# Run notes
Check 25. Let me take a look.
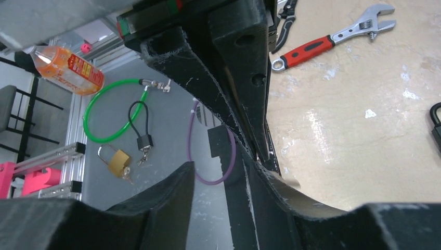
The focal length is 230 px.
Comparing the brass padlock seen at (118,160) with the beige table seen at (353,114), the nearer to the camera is the beige table.
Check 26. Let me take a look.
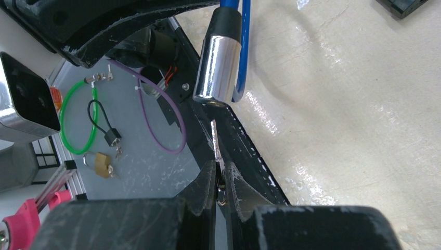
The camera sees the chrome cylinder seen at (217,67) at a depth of 0.132 m.
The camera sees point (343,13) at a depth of 0.293 m.
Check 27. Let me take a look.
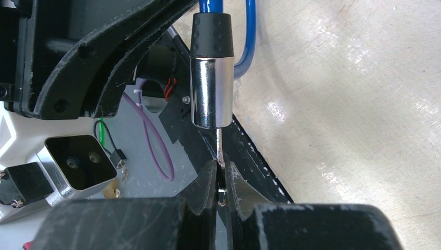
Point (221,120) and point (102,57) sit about 0.071 m from each other.
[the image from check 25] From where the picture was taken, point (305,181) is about 0.401 m away.
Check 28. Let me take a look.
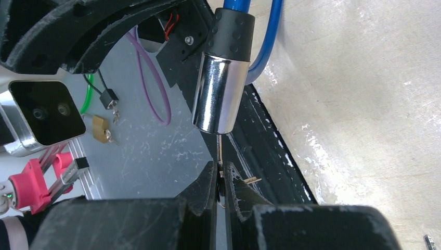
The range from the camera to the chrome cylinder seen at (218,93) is 0.111 m.
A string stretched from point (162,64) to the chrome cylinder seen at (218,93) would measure 0.311 m.
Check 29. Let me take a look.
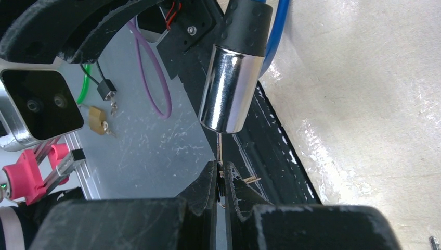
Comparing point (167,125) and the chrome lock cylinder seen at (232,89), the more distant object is point (167,125).
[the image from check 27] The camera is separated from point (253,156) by 0.312 m.
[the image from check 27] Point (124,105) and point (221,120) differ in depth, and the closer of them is point (221,120).
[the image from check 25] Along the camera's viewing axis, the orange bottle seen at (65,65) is 0.580 m out.
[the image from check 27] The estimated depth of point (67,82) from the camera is 0.113 m.
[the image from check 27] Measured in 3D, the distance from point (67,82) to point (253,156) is 0.239 m.
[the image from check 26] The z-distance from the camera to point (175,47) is 0.421 m.
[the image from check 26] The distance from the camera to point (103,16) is 0.138 m.
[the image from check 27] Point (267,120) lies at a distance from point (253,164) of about 0.064 m.
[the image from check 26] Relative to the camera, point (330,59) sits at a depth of 0.302 m.
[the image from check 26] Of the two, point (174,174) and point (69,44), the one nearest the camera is point (69,44).
